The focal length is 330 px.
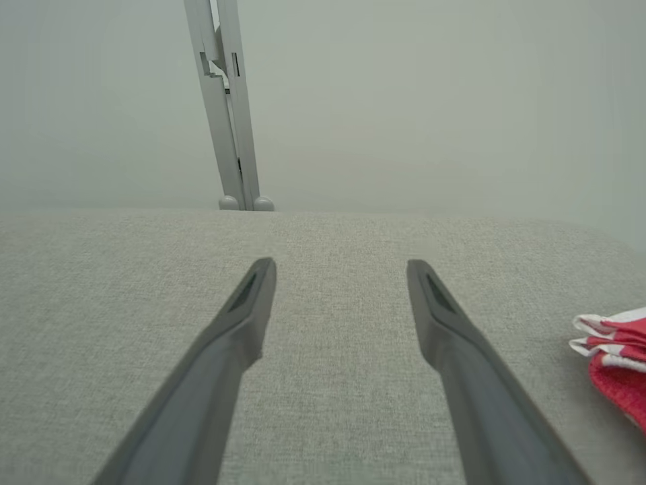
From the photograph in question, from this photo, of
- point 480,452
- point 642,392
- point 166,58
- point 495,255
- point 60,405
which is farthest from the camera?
point 166,58

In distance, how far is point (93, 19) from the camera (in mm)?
512

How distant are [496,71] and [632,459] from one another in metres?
0.56

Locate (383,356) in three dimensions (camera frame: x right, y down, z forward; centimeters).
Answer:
(3.9, 7.3, 21.4)

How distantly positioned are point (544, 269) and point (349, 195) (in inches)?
16.47

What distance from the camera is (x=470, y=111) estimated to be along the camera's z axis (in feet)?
1.88

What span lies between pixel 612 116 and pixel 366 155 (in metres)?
0.44

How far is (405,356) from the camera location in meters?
0.21

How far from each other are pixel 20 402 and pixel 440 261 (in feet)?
1.02

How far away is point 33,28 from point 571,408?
32.33 inches

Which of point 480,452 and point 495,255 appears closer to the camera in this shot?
point 480,452

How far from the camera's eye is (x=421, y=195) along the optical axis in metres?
0.66

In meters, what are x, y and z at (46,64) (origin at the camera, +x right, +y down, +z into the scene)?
(-0.465, -0.300, 0.549)

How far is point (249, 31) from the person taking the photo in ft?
1.72

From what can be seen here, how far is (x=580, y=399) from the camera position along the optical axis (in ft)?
0.63

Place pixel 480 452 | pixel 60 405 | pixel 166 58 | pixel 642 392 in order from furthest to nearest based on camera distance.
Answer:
pixel 166 58 → pixel 60 405 → pixel 642 392 → pixel 480 452

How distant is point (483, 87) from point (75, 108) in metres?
0.71

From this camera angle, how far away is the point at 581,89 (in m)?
0.55

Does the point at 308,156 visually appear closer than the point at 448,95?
No

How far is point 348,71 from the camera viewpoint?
54.8 centimetres

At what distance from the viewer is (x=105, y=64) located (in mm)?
549

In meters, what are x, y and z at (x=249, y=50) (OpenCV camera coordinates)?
(-0.118, -0.312, 0.538)

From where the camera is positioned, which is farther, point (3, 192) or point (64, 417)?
point (3, 192)
